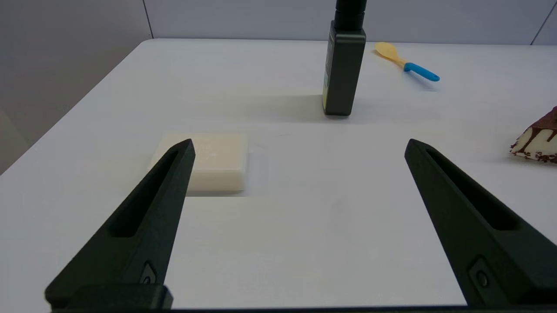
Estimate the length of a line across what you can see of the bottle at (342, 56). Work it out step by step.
True size: about 3.9 cm
Edges: (327, 55), (361, 59)
Size in pixels = sqrt((361 - 327)^2 + (59 - 55)^2) = 34 px
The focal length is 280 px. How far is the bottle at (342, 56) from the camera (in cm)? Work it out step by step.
Distance = focal length * true size / size in pixels = 280 * 3.9 / 34 = 32.1 cm
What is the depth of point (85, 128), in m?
0.333
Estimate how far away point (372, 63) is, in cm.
50.4
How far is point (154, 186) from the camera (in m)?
0.092
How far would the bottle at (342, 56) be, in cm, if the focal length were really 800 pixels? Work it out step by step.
Distance = focal length * true size / size in pixels = 800 * 3.9 / 34 = 91.8 cm
